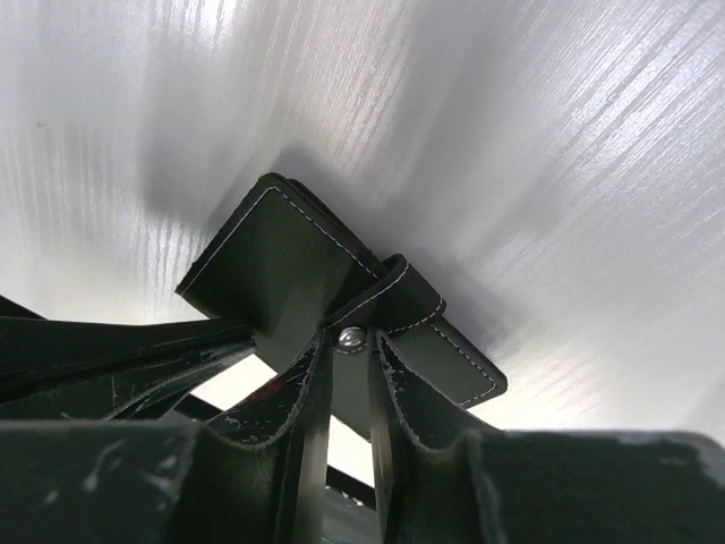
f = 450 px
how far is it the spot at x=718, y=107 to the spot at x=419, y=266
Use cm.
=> About 8.3 cm
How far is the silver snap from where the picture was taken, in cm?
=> About 14.7 cm
